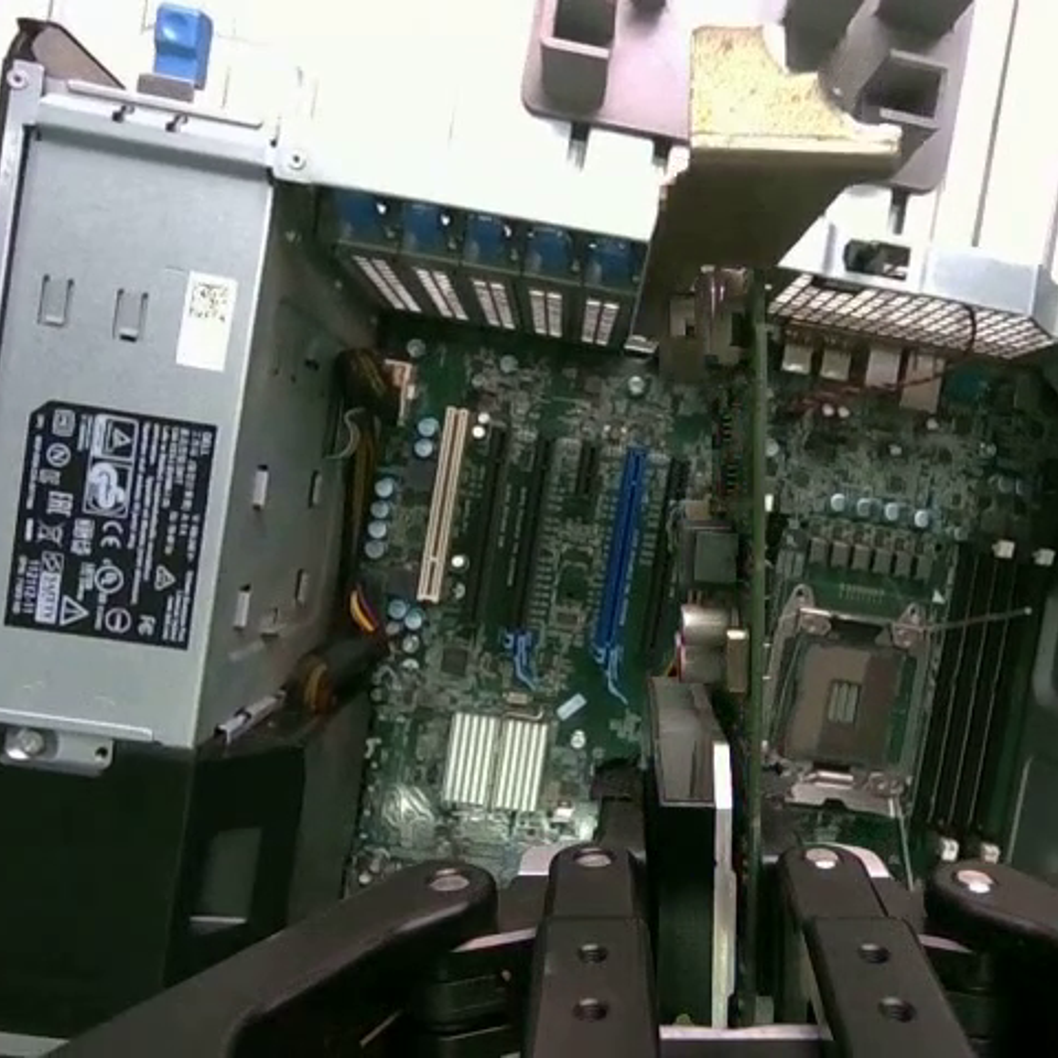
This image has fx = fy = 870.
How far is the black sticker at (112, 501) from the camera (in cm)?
24.4
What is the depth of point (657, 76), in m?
0.408
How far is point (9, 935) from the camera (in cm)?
24.2
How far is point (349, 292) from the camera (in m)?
0.330
